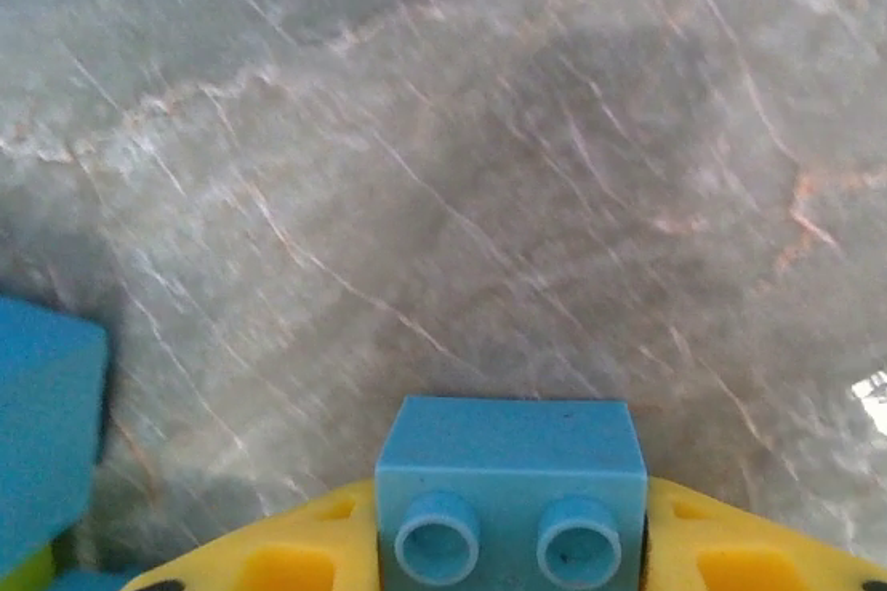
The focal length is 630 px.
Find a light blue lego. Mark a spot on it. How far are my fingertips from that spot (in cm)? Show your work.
Where the fingertips would meet: pixel (521, 512), depth ≈ 9.3 cm
Light blue lego: pixel (52, 353), depth ≈ 8.2 cm
Forward = object depth - fingertip depth = 8.2 - 9.3 = -1.1 cm
Right of the fingertips ≈ -6.2 cm
Down from the fingertips ≈ -2.5 cm
Straight-line distance = √(forward² + right² + down²) = √((-1.1)² + (-6.2)² + (-2.5)²) = 6.8 cm
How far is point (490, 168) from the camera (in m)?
0.084
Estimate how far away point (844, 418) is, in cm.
8.7
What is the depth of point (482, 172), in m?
0.084
